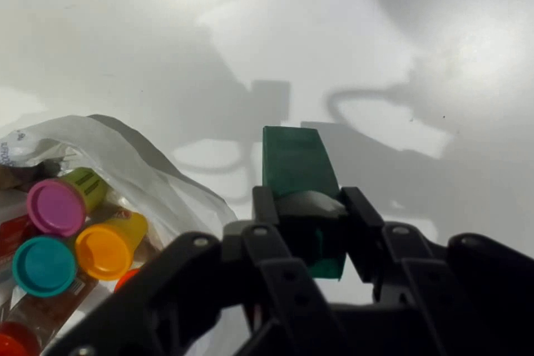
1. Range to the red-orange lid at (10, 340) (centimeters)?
around 32.5 centimeters
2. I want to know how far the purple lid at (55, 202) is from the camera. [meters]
around 0.343 meters
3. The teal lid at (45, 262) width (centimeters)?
around 5.1 centimeters
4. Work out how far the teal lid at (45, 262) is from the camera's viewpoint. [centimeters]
around 33.8 centimeters
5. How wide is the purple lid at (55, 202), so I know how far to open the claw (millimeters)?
around 51 millimeters
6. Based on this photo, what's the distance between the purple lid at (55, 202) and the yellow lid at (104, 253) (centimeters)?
around 6.0 centimeters
